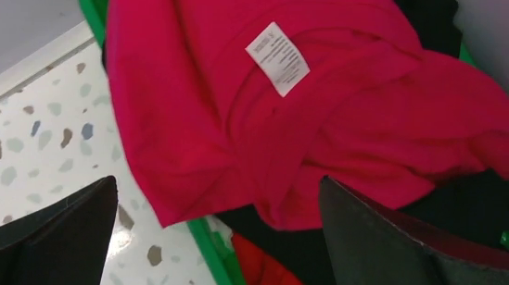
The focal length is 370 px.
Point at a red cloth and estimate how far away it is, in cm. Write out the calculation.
Pixel: (390, 117)
Edges: (108, 72), (477, 72)
Size in the image = 477 − 108 = 369 px
Actual size ≈ 25.7 cm
Distance = focal length × actual size ÷ size in the image = 370 × 25.7 ÷ 369 = 25.8 cm
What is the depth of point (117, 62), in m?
0.236
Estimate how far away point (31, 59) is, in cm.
35.9
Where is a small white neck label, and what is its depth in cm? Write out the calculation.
Pixel: (273, 51)
Edges: (258, 36), (298, 82)
Size in the image = √((298 − 258)² + (82 − 36)²) = 61 px
Actual size ≈ 3.9 cm
Distance = focal length × actual size ÷ size in the image = 370 × 3.9 ÷ 61 = 23.7 cm
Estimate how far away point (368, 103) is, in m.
0.244
